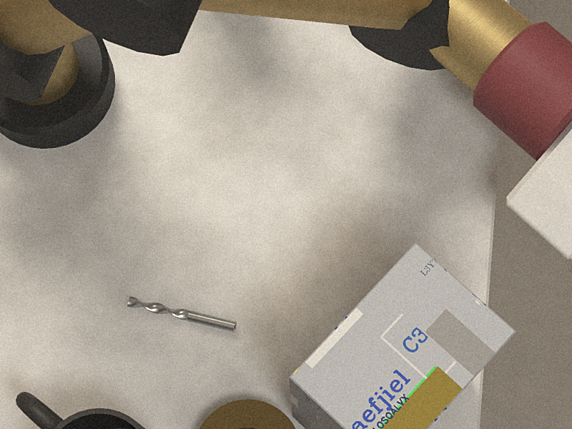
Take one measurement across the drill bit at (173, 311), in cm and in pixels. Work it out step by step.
Physical span ≈ 7.0 cm
Endpoints: (128, 301), (235, 326)
Apparent span = √((235 − 128)² + (326 − 301)²) = 110 px
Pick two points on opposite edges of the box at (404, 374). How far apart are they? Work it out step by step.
Physical span ≈ 6.5 cm
Endpoints: (344, 319), (444, 410)
Apparent span = √((444 − 344)² + (410 − 319)²) = 135 px
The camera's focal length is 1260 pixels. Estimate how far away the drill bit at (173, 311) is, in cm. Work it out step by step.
Distance from the camera = focal length × physical span / apparent span = 1260 × 7.0 / 110 = 80.2 cm
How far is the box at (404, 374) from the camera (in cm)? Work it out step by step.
Distance from the camera = focal length × physical span / apparent span = 1260 × 6.5 / 135 = 60.7 cm
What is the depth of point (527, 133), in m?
0.72
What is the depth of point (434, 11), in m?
0.73
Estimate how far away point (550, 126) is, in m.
0.71
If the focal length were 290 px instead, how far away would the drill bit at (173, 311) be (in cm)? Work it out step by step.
Distance from the camera = focal length × physical span / apparent span = 290 × 7.0 / 110 = 18.5 cm
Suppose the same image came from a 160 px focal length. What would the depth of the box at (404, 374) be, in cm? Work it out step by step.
Distance from the camera = focal length × physical span / apparent span = 160 × 6.5 / 135 = 7.7 cm
